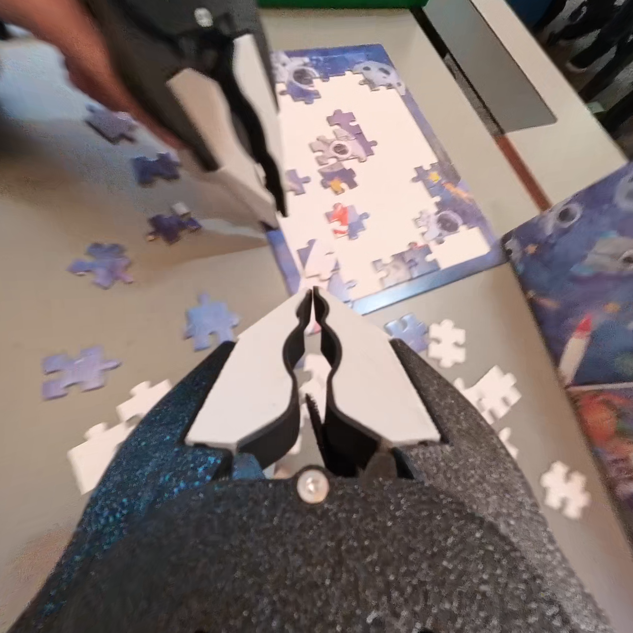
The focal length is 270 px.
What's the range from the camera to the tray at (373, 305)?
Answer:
22 centimetres
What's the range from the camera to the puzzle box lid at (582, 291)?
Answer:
22 centimetres
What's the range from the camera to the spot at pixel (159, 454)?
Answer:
6 centimetres
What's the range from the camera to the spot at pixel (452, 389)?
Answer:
8 centimetres
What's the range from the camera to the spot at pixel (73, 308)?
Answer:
18 centimetres
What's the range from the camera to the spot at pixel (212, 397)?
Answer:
7 centimetres
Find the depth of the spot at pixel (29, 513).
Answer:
15 centimetres
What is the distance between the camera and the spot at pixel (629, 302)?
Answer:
19 centimetres
